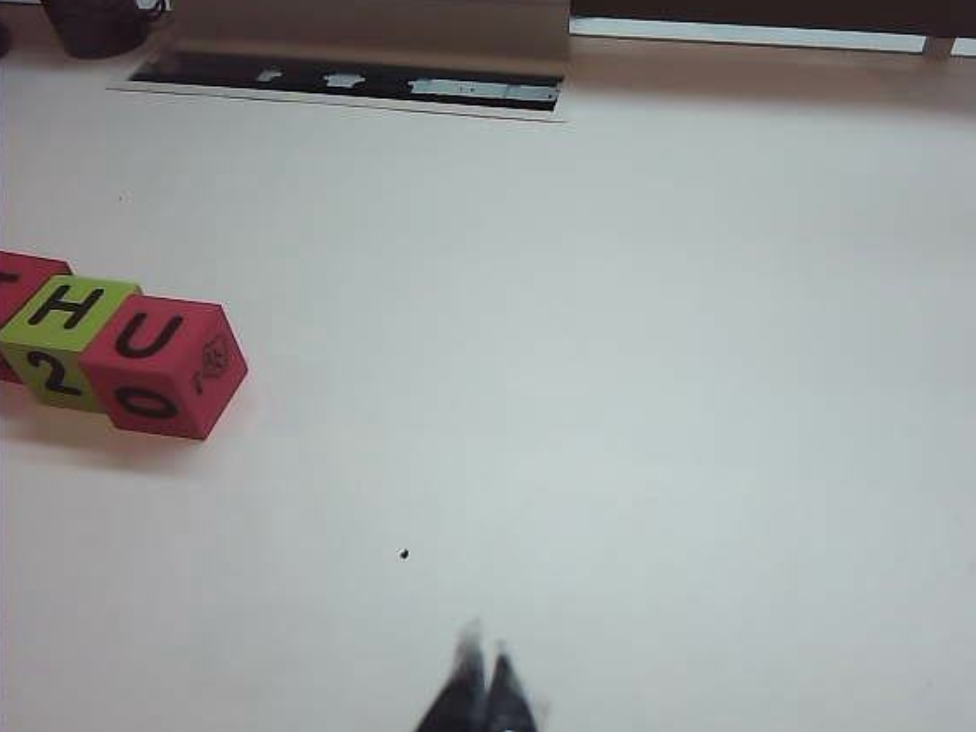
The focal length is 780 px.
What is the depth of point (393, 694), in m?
0.318
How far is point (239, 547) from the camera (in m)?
0.364
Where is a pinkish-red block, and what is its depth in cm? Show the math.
Pixel: (165, 367)
Edges: (154, 431), (171, 299)
Size in the image = √((171 - 154)² + (431 - 299)²) = 133 px
Real size ≈ 6.9 cm
Distance from the camera = focal length · real size / size in the image = 780 · 6.9 / 133 = 40.5 cm
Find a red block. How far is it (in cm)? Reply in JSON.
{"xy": [19, 274], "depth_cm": 42.3}
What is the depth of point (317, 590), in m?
0.349
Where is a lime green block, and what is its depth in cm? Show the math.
Pixel: (42, 341)
Edges: (40, 400), (78, 278)
Size in the image = √((78 - 40)² + (400 - 278)²) = 128 px
Real size ≈ 6.8 cm
Distance from the camera = focal length · real size / size in the image = 780 · 6.8 / 128 = 41.4 cm
